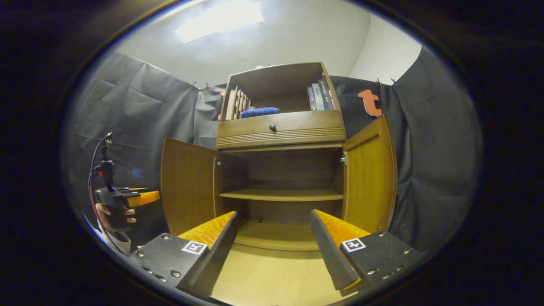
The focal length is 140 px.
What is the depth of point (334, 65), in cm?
202.3
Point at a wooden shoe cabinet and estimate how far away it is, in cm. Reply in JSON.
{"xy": [281, 131], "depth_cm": 56.8}
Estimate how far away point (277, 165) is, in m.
0.95
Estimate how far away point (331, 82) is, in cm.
59.5
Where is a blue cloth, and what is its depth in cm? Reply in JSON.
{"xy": [259, 112], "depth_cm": 64.0}
